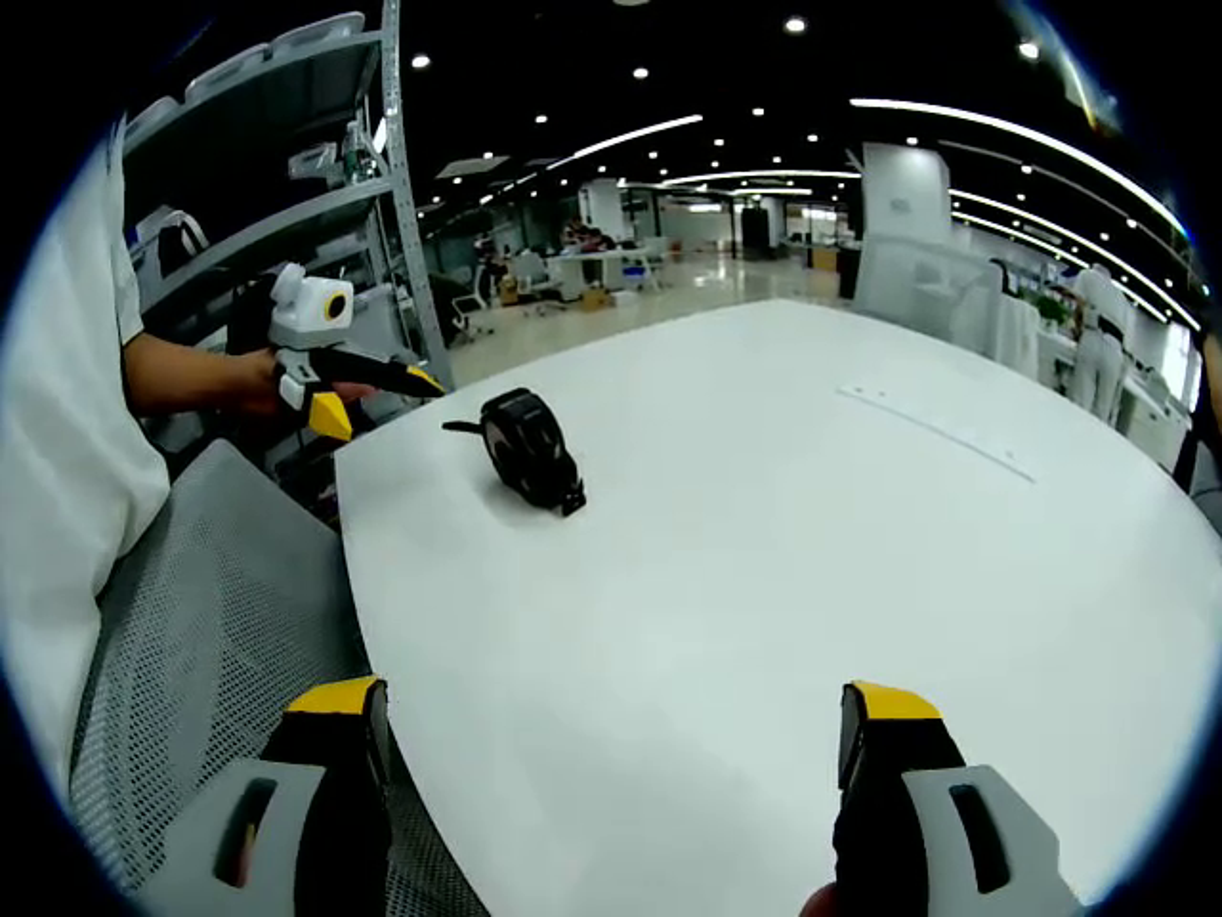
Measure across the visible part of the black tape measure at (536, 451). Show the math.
Actual size ≈ 11.7 cm
Endpoints: (484, 405), (585, 496)
Size in the image = sqrt((585 - 484)^2 + (496 - 405)^2) = 136 px
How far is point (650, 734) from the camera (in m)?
0.17
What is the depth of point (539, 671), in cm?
20.2
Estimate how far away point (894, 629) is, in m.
0.19
